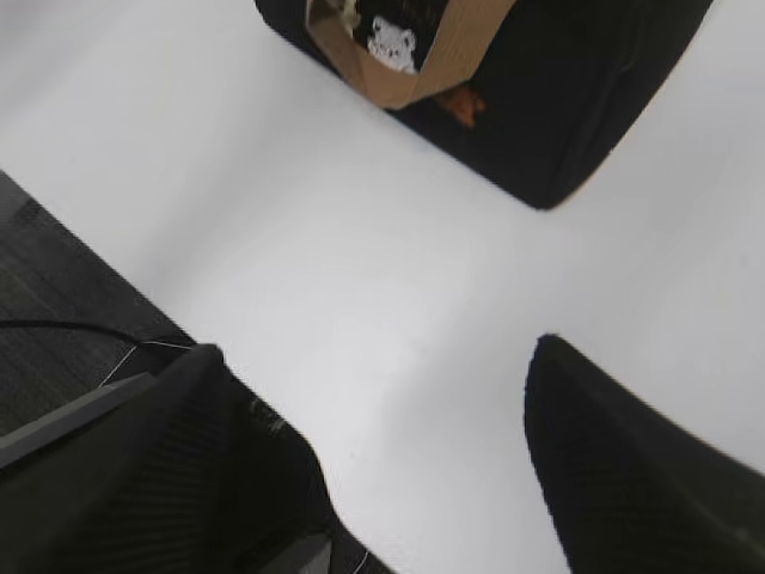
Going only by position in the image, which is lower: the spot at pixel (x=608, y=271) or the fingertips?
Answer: The fingertips
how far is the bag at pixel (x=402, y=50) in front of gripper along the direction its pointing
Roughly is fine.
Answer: About 273 mm
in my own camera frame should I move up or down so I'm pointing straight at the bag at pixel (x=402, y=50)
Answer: Up
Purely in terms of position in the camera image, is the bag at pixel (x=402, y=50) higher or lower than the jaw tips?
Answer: Higher
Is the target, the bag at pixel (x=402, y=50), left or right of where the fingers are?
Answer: Right
